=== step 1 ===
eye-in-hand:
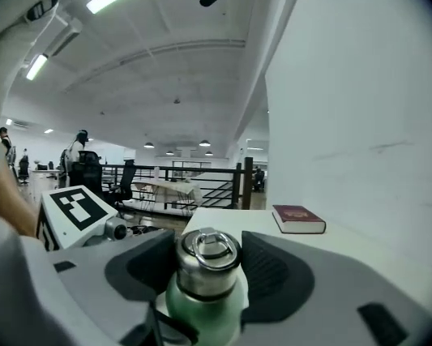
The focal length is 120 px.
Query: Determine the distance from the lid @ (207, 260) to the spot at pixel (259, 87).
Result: 2.01 m
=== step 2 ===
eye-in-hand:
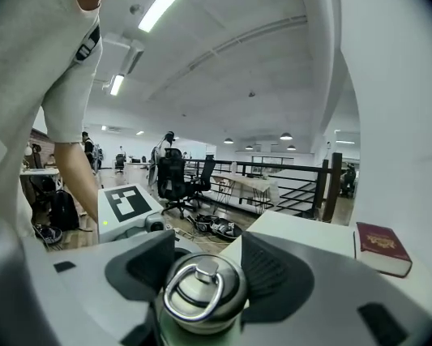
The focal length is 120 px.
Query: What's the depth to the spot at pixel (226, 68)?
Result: 2.77 m
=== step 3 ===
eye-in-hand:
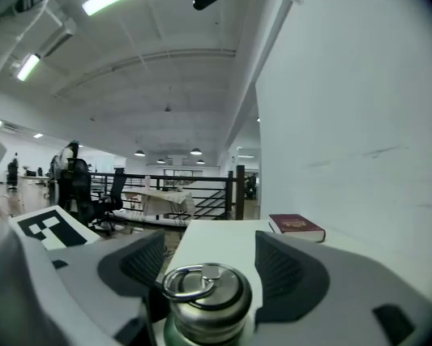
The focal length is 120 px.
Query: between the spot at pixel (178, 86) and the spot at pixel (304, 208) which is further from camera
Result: the spot at pixel (178, 86)
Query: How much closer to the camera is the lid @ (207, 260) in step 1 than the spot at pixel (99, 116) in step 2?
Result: 2.98 m
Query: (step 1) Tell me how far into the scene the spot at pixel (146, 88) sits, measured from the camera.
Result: 3.11 m
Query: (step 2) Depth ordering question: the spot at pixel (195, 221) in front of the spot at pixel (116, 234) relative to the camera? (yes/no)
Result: no
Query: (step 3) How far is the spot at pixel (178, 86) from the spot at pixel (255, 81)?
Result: 2.70 m
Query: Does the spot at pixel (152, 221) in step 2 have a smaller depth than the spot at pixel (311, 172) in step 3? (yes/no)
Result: yes
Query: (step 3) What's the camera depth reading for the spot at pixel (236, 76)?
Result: 2.07 m
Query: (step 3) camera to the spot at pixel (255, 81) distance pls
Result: 1.29 m
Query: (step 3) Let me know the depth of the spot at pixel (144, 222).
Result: 2.18 m
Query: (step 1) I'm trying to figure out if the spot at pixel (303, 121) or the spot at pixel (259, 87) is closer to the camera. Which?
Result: the spot at pixel (303, 121)
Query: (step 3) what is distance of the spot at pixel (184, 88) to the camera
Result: 3.14 m
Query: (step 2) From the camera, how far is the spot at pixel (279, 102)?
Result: 3.98 m
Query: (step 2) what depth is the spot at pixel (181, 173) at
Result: 2.07 m
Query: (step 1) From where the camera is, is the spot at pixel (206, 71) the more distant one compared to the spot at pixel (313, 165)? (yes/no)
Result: yes
